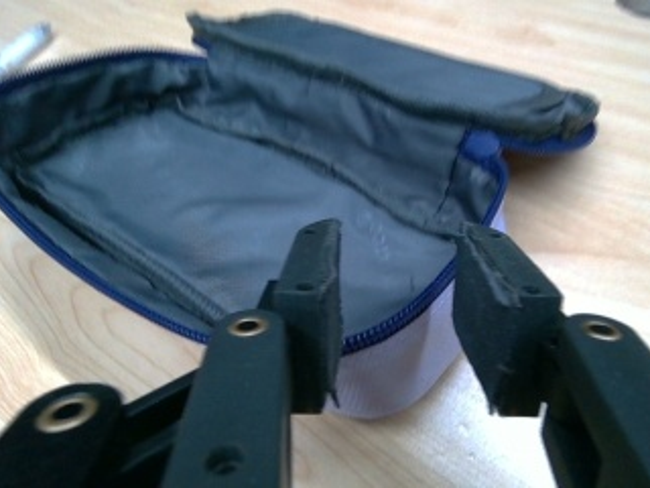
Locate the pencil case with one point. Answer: 238,204
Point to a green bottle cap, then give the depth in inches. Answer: no green bottle cap in this image
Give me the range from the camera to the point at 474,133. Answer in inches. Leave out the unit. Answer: 6.5
